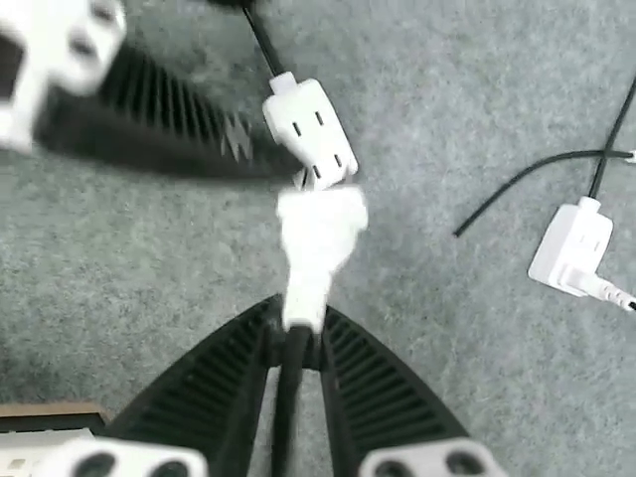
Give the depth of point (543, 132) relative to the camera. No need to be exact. 25 cm
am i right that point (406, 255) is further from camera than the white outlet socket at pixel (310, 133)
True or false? true
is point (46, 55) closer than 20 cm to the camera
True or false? true
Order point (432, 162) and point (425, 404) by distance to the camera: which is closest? point (425, 404)
